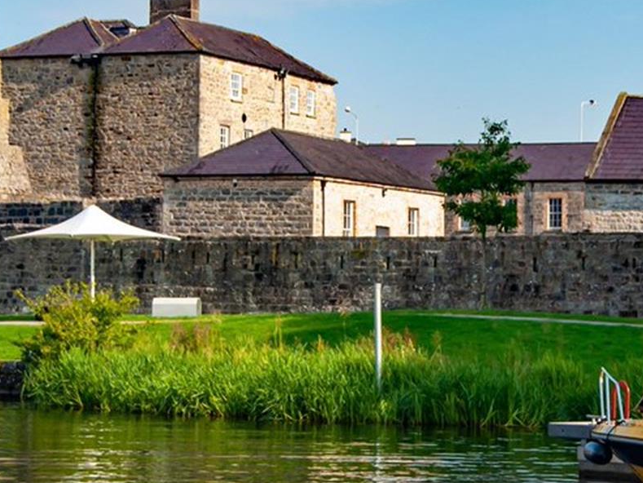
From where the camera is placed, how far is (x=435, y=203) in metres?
66.6

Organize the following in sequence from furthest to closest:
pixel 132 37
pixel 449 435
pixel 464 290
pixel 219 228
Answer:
pixel 132 37
pixel 219 228
pixel 464 290
pixel 449 435

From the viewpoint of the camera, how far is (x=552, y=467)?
965 inches

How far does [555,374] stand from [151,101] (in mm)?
40128

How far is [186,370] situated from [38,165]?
127 ft

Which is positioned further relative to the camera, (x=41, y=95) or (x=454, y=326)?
(x=41, y=95)

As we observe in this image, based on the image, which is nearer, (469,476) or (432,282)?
(469,476)

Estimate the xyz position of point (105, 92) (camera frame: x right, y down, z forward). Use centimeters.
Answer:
(-808, -557, 7073)

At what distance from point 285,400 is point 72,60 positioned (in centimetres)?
4100

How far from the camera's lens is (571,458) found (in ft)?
84.6

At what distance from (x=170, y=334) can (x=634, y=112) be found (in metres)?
25.8

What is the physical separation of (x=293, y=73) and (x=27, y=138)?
10863mm

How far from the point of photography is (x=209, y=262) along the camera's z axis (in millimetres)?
52913

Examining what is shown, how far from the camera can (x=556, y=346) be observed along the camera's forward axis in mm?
37658

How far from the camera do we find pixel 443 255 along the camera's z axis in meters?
50.0

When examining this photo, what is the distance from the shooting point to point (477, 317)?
42.7 metres

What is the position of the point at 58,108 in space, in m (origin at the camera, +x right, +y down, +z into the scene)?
(-9.88, -5.00, 71.06)

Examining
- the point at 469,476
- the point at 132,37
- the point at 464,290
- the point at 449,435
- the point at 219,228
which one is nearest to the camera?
the point at 469,476

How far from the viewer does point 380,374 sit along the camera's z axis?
32006 millimetres

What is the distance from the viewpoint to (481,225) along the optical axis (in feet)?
216

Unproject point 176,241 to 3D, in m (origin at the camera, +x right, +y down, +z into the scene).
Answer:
(-4.12, 0.02, 53.42)

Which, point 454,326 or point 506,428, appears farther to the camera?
point 454,326

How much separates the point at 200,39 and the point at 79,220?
21.8m
